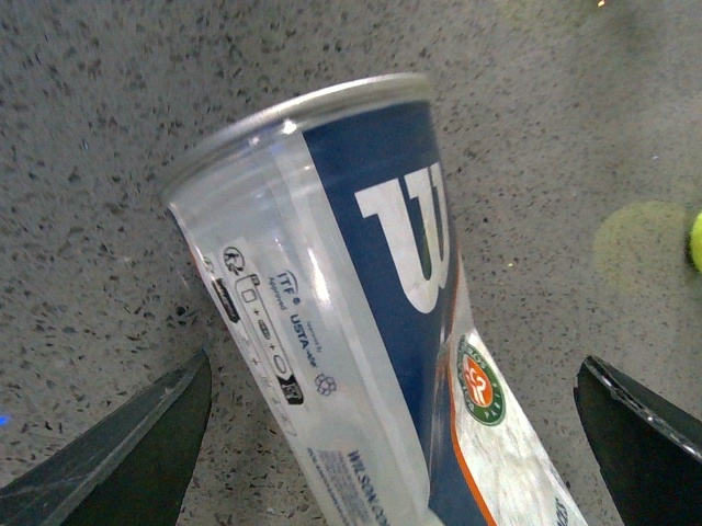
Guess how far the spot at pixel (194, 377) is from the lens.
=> 9.0 centimetres
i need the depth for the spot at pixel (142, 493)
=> 7.3 centimetres
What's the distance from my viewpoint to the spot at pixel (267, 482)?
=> 14.1 centimetres
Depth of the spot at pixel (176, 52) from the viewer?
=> 13.5 centimetres
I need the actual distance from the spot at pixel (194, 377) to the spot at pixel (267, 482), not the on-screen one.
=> 7.0 centimetres
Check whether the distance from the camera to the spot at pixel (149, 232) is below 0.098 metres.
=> No
